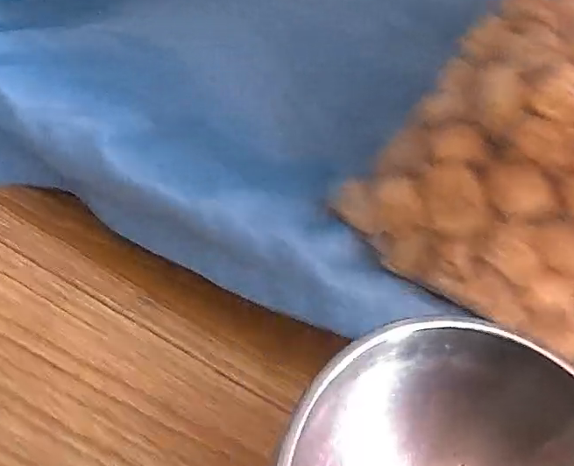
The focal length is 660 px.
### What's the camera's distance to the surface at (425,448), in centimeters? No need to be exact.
17 centimeters

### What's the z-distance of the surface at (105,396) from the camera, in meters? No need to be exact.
0.28 meters

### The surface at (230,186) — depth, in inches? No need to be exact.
12 inches

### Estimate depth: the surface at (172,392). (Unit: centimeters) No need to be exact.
29 centimeters

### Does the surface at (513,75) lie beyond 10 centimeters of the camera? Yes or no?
yes

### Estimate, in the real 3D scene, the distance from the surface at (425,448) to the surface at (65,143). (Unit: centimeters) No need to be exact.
22 centimeters

